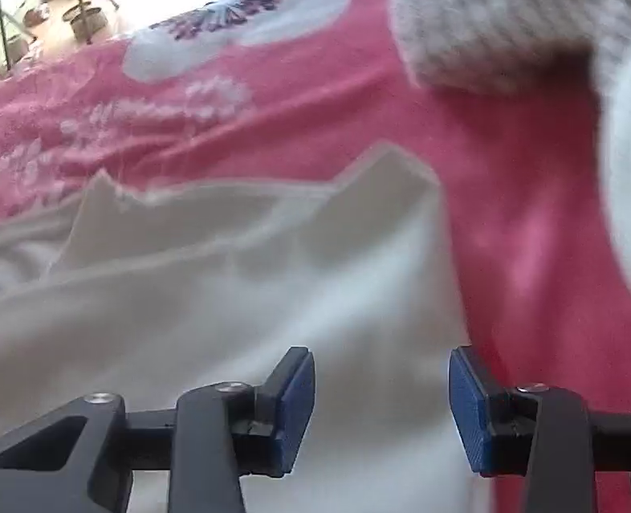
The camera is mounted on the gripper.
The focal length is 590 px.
How far does the camera sit from the surface at (612,83)?
256 millimetres.

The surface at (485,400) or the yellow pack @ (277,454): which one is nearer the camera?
This photo doesn't show any yellow pack.

